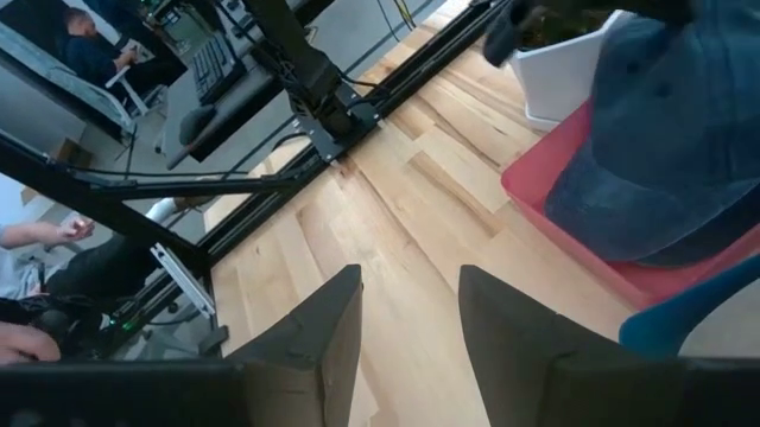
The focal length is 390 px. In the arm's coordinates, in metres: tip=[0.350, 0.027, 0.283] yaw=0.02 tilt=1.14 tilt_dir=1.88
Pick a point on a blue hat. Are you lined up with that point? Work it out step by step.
Blue hat: at (660, 172)
Where the gripper would land if it went straight down: below the picture
Offset right in the picture ≈ 0.121 m
Offset up in the picture ≈ 0.165 m
Picture right, in the arm's axes = (cos(yaw), sin(yaw)) = (cos(0.02), sin(0.02)) = (1.000, 0.020)
Picture up, in the arm's axes = (-sin(yaw), cos(yaw)) = (-0.020, 1.000)
Move = offset right × picture right + offset up × picture up = 0.121 × (1.000, 0.020) + 0.165 × (-0.020, 1.000) = (0.118, 0.167) m
Goal = tip + move = (0.350, 0.027) + (0.118, 0.167) = (0.468, 0.194) m
Distance to move = √(0.118² + 0.167²) = 0.204 m
Lined up (within 0.02 m)? 0.204 ≥ 0.02, so no
